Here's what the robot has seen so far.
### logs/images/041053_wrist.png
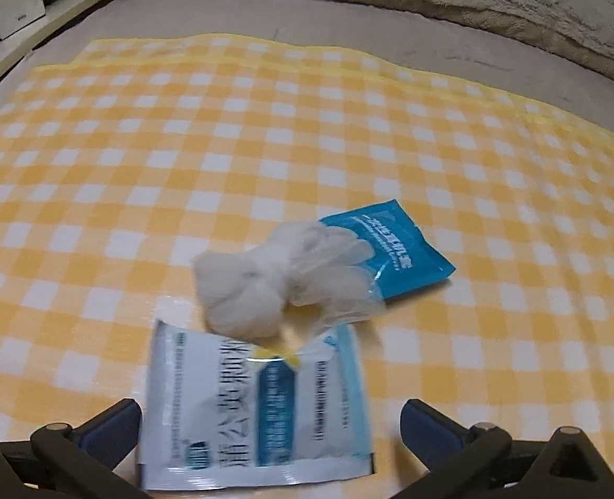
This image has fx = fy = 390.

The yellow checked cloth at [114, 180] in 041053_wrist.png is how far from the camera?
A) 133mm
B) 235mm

B)

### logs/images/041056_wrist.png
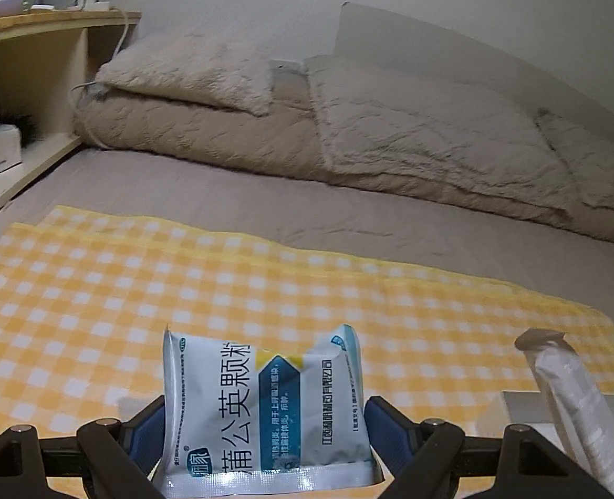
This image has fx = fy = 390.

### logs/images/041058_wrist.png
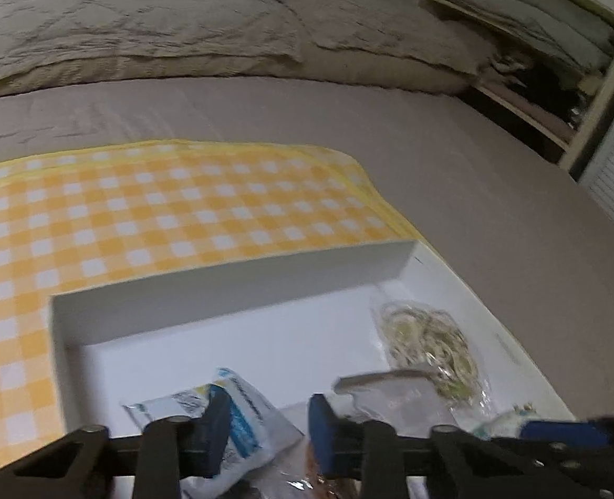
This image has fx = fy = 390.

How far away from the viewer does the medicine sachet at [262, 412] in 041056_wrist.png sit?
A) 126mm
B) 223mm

A)

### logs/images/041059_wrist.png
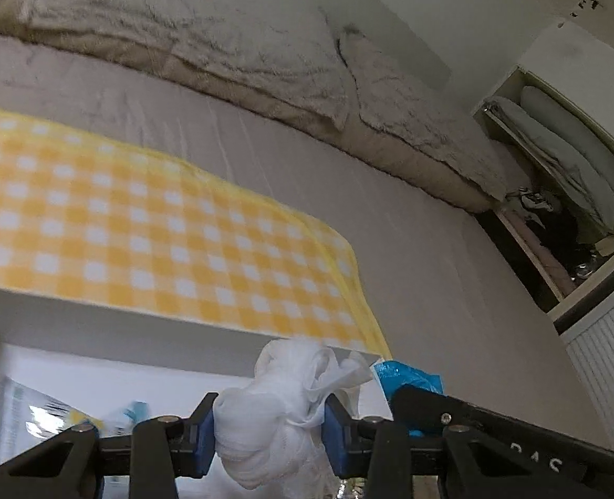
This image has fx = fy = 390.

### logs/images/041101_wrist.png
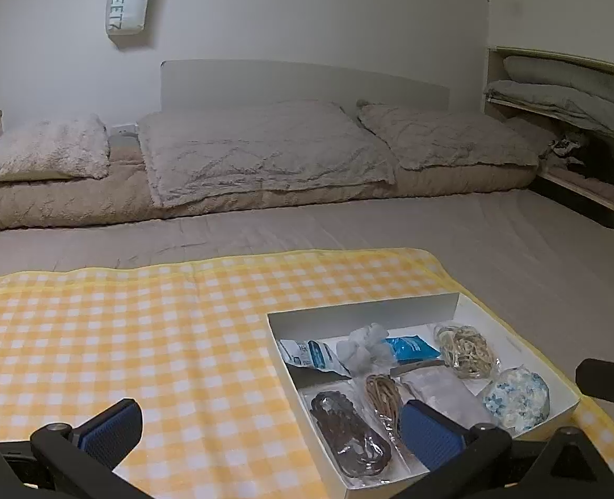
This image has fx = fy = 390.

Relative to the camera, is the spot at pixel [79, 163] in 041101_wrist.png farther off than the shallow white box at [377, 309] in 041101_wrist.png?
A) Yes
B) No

A)

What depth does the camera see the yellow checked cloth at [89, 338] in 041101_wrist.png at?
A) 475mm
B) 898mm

A)

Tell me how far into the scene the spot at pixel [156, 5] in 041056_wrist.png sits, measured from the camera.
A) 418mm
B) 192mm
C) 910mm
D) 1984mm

C)

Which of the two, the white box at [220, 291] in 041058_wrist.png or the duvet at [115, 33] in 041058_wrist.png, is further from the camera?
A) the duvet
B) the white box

A)

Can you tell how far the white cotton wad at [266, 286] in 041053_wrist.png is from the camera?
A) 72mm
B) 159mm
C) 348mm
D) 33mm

B)

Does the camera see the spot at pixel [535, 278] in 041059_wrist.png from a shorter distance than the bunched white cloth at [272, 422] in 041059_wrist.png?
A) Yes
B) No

B)

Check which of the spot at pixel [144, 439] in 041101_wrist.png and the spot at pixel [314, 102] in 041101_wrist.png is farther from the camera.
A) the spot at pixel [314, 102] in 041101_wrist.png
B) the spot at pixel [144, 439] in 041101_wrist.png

A)

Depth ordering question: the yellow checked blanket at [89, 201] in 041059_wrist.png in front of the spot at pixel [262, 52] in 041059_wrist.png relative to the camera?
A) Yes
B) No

A)

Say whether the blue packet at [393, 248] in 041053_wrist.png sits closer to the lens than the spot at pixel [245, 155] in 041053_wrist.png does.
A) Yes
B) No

A)

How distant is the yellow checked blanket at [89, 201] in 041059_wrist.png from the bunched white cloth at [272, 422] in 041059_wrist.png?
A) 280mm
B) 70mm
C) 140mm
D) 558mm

A)

